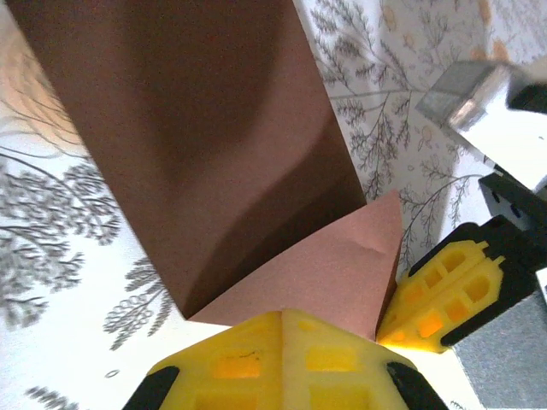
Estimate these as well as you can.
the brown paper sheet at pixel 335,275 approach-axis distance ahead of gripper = 1.6 in
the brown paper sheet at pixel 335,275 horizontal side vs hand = Right
